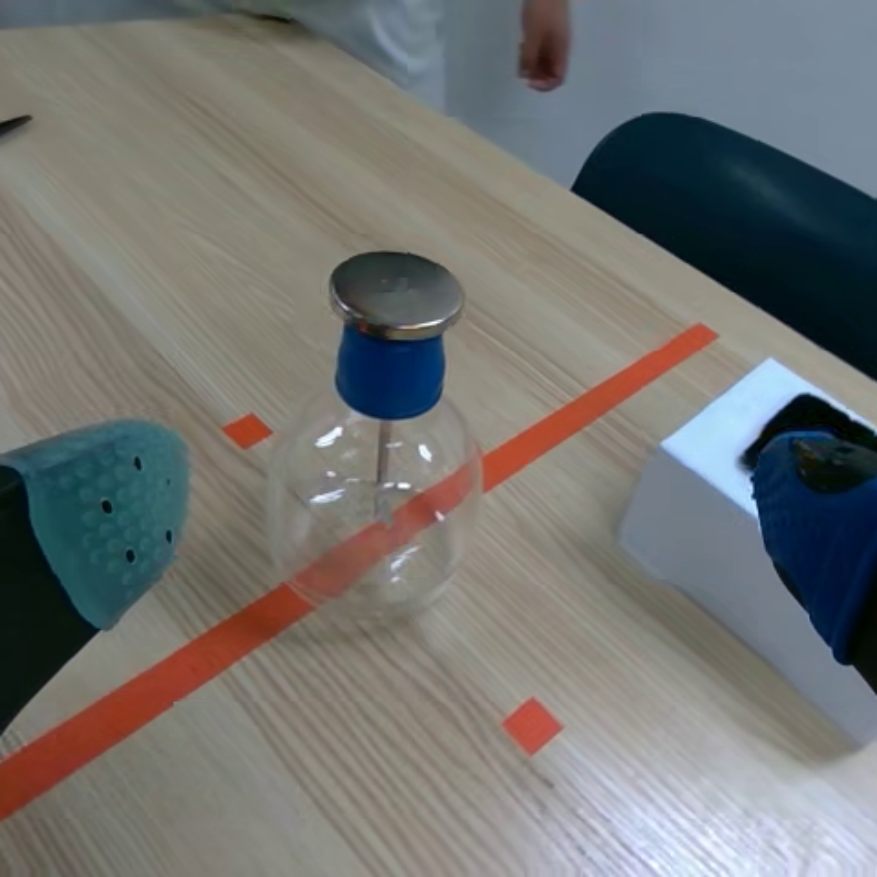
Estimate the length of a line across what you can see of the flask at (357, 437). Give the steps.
Physical size ≈ 8.0 cm
Edges: (278, 437), (472, 437)
Apparent size = 472 - 278 = 194 px
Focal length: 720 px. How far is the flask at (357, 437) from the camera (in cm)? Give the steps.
Depth = focal length * physical size / apparent size = 720 * 8.0 / 194 = 29.7 cm
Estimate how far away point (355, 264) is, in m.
0.253
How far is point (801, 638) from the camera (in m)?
0.329
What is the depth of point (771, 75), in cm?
119.6
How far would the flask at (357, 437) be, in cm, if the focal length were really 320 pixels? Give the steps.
Depth = focal length * physical size / apparent size = 320 * 8.0 / 194 = 13.2 cm
